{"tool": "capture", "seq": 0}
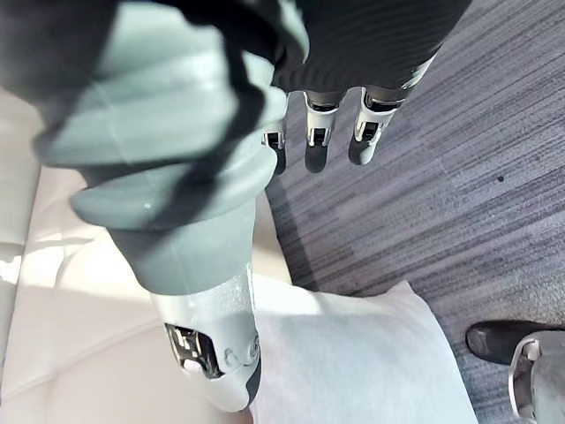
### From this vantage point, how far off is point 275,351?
280 mm

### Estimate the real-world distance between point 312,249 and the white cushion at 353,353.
367 mm

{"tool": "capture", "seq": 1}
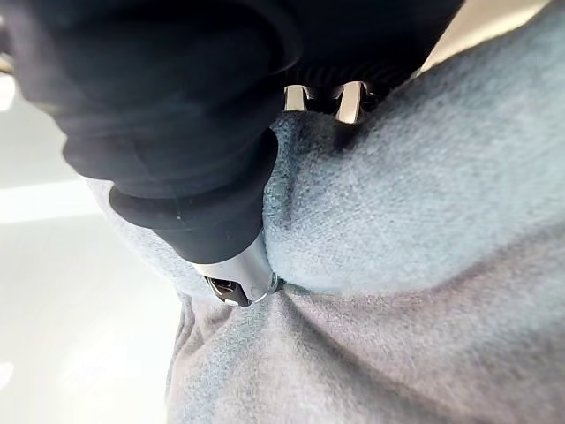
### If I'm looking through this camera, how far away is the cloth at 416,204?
54 mm

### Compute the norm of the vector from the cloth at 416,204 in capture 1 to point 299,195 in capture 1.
26 mm

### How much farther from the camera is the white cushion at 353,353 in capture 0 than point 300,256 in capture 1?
245 mm

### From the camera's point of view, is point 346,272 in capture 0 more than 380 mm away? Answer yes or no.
yes

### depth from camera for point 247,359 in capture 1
95 mm

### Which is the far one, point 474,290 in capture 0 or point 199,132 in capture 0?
point 474,290 in capture 0

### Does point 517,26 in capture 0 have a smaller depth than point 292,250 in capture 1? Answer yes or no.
no

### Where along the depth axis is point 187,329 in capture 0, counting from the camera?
64 mm

